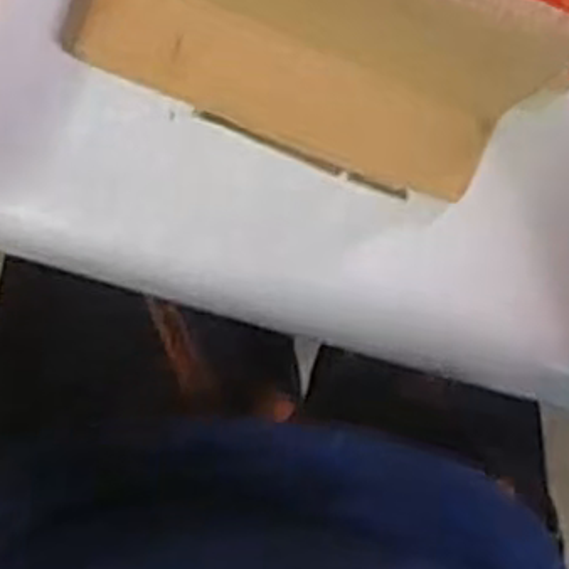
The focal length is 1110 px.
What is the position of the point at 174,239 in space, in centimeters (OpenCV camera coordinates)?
(-4.2, -1.7, 42.4)

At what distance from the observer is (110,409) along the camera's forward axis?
604mm

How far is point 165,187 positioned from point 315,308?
0.248ft

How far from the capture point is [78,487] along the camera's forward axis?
575 millimetres

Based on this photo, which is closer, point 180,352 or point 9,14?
point 9,14

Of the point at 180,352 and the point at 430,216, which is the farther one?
the point at 180,352

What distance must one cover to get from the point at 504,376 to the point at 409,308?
4.7 cm

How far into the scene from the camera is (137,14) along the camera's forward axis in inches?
16.38

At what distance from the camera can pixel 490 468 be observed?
0.61 metres

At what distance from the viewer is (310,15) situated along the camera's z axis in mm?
388

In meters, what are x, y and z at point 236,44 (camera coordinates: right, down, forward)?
(-0.018, -0.091, 0.421)

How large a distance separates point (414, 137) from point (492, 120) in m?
0.03

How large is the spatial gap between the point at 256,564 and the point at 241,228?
14.8cm

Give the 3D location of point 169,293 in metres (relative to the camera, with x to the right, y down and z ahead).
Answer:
(-0.044, 0.003, 0.427)

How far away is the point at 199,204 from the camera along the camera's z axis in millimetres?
425

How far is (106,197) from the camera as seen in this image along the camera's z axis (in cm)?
41.8

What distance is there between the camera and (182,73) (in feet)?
1.38

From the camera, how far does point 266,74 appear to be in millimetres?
423

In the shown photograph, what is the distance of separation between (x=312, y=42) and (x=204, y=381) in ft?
0.85

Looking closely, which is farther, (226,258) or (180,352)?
(180,352)

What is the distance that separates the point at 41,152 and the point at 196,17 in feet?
0.25
